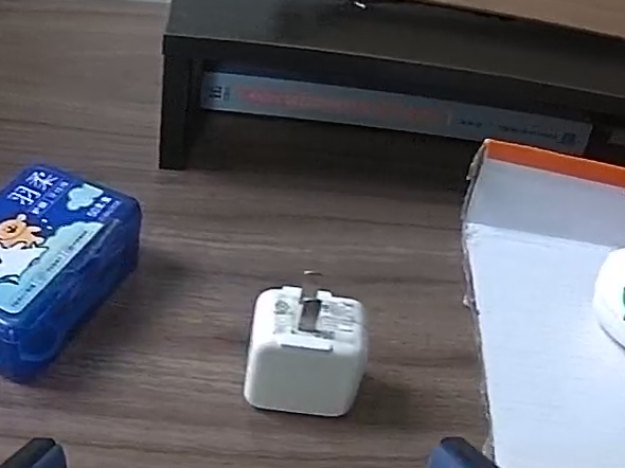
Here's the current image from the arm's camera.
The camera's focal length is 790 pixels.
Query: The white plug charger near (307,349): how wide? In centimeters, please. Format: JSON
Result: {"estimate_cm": 4.2}
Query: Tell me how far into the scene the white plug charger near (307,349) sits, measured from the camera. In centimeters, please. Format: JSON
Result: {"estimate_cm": 26.8}
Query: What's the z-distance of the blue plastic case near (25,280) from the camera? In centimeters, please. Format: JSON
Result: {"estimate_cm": 28.5}
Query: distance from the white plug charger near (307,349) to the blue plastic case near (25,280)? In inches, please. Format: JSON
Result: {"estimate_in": 4.2}
